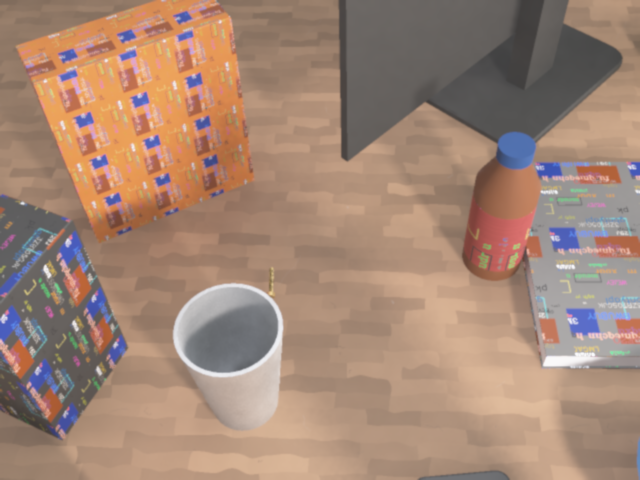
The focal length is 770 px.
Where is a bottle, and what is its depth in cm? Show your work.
Location: (502, 209)
Edge pixels: (472, 198), (533, 214)
Size in pixels = √((533 − 472)² + (214 − 198)²) = 63 px
Real size ≈ 5.3 cm
Depth = focal length × real size ÷ size in pixels = 770 × 5.3 ÷ 63 = 64.8 cm
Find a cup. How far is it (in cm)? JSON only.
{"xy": [231, 345], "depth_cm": 63.4}
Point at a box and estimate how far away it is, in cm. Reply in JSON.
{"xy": [50, 320], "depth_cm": 56.1}
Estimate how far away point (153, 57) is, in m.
0.641
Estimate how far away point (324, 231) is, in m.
0.761
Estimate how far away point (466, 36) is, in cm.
75.4
